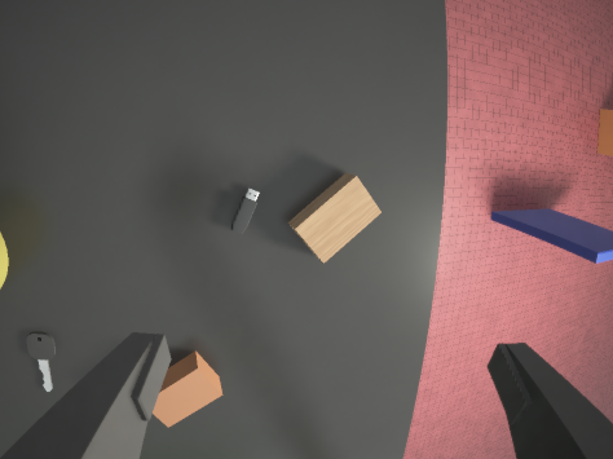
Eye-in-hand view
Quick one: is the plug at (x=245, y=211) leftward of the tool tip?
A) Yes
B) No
A

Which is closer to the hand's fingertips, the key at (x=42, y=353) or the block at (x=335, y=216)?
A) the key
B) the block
B

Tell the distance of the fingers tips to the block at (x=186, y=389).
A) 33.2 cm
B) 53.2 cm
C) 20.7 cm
C

